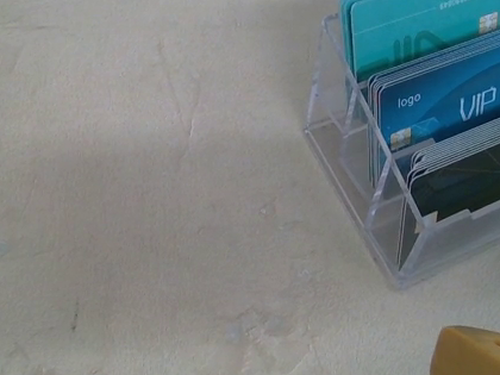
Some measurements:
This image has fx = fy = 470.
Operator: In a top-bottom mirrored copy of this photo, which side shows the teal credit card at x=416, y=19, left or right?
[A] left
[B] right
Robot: B
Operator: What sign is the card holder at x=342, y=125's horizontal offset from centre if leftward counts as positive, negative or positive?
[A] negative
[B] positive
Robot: A
